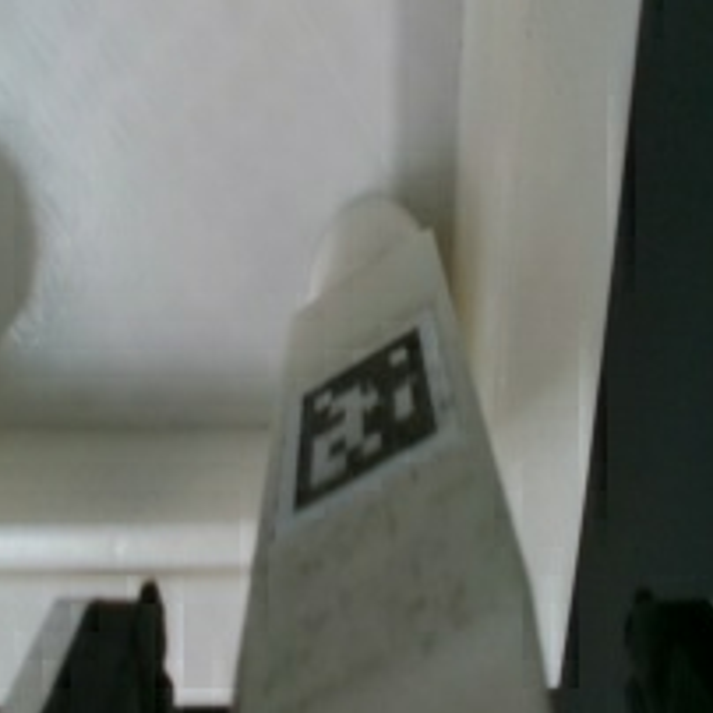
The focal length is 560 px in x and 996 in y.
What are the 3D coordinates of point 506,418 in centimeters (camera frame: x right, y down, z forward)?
(3.1, 0.7, 11.7)

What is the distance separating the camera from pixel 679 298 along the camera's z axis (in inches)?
5.60

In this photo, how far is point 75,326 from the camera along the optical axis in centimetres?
13.7

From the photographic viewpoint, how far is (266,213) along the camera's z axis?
0.435ft

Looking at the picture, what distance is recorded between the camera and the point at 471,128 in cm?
11.8

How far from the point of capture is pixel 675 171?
0.14m

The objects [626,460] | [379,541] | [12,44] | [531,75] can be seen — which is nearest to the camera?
[379,541]

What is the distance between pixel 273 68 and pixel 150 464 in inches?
2.38

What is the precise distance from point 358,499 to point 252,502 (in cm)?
6.2

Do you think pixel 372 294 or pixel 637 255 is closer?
pixel 372 294

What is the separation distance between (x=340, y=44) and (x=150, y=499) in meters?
0.07

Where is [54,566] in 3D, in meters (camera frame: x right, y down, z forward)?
(-0.066, 0.026, 0.124)

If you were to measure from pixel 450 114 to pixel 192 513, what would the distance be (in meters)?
0.08

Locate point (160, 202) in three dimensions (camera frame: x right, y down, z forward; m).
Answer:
(-0.046, -0.020, 0.131)

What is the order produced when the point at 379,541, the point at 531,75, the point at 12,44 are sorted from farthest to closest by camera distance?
1. the point at 12,44
2. the point at 531,75
3. the point at 379,541

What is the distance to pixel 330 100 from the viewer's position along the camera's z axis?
0.13 meters

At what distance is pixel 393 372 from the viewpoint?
8.4 centimetres

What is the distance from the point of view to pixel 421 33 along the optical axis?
0.408 feet

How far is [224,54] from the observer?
12.4 cm

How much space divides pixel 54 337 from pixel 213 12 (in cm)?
6.0

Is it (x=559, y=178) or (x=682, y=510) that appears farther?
(x=682, y=510)

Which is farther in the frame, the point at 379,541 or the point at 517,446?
the point at 517,446
